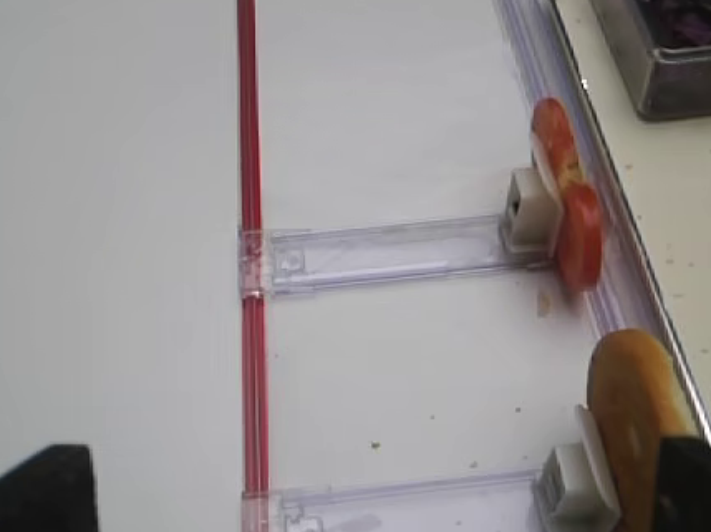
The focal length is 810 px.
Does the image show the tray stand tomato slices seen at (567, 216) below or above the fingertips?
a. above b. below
a.
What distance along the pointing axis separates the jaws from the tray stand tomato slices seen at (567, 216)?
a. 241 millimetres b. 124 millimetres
a.
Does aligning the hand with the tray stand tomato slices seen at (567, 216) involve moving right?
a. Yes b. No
a.
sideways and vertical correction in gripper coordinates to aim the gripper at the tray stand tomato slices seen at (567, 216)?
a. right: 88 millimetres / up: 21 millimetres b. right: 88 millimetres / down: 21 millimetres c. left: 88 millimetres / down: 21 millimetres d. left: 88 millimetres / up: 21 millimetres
b.
